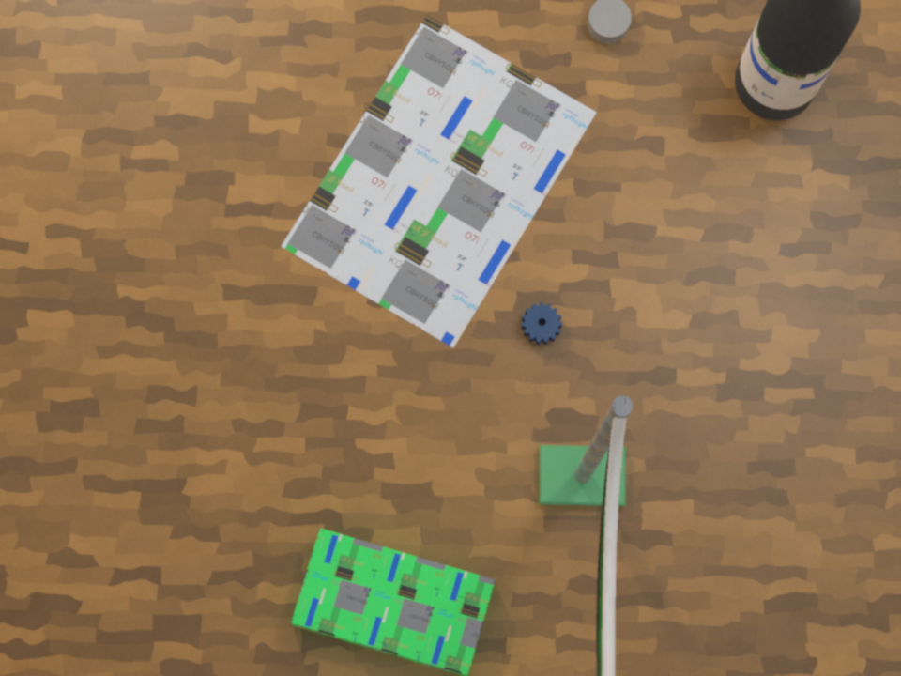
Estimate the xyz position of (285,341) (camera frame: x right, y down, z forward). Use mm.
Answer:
(-171, 3, 2237)

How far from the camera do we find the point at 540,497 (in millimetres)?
2196

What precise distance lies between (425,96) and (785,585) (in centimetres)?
63.4

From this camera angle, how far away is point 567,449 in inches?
86.80

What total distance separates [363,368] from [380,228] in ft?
0.492

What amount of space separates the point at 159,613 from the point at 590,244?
1.924 feet

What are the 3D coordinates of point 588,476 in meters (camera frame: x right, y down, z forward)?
(0.138, 0.138, 2.149)

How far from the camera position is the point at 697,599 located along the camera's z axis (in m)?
2.192

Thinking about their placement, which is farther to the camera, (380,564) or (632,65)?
(632,65)

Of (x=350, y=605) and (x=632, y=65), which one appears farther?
(x=632, y=65)

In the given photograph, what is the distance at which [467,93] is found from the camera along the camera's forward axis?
229.2 centimetres

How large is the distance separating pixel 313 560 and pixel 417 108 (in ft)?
1.626

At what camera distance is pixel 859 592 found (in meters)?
2.196

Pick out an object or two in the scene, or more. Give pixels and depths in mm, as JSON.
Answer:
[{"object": "gear", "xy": [542, 316], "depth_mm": 2228}, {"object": "box", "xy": [392, 602], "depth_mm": 2148}]

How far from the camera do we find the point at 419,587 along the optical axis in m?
2.151

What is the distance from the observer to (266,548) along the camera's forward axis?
219.6cm

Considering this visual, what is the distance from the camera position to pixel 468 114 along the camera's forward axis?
2.287 meters
